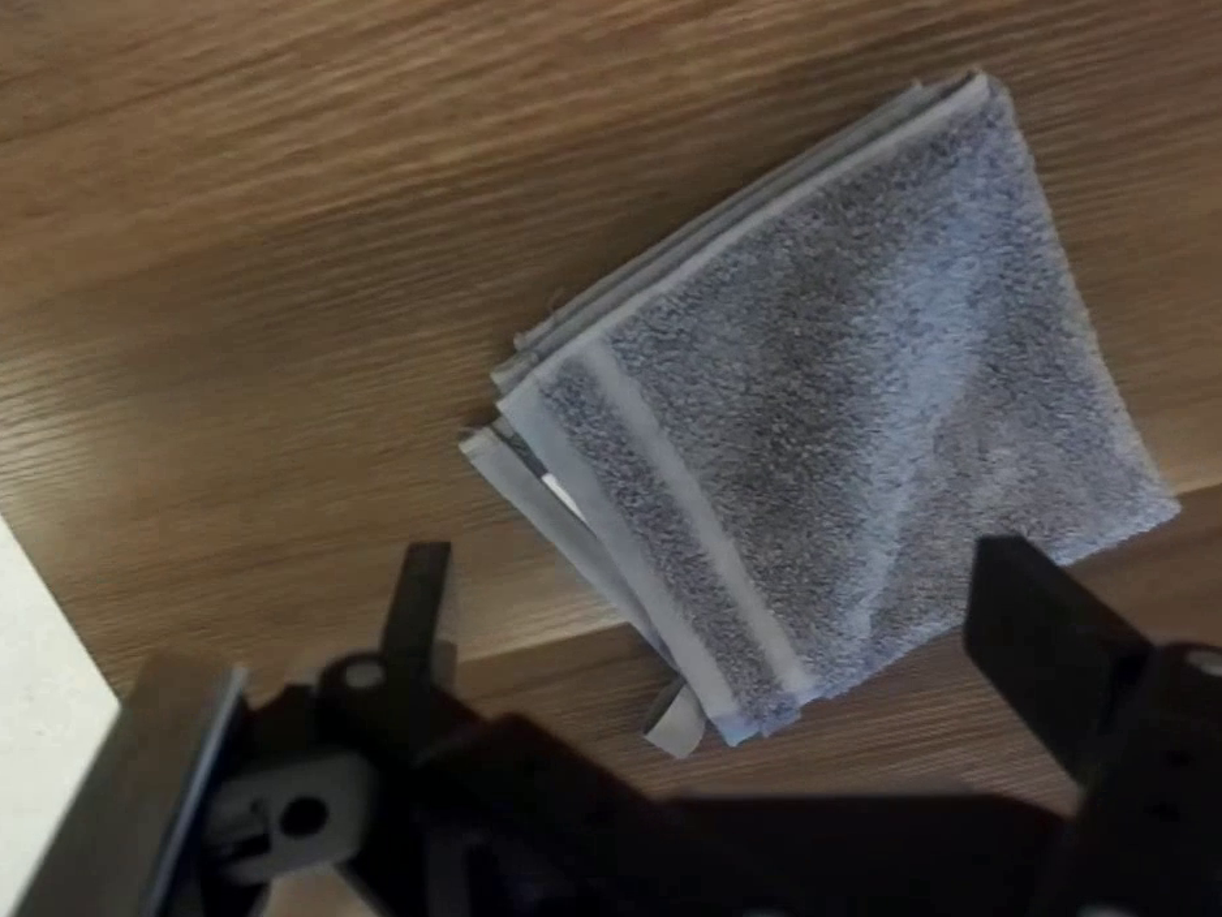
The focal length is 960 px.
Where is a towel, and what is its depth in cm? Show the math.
Pixel: (829, 392)
Endpoints: (567, 558), (1075, 284)
Size in pixels = √((1075 − 567)² + (558 − 284)²) = 577 px
Real size ≈ 19.2 cm
Distance = focal length × real size / size in pixels = 960 × 19.2 / 577 = 31.9 cm
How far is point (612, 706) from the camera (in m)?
0.40
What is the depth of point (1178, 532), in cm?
36.1
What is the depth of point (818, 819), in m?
0.09
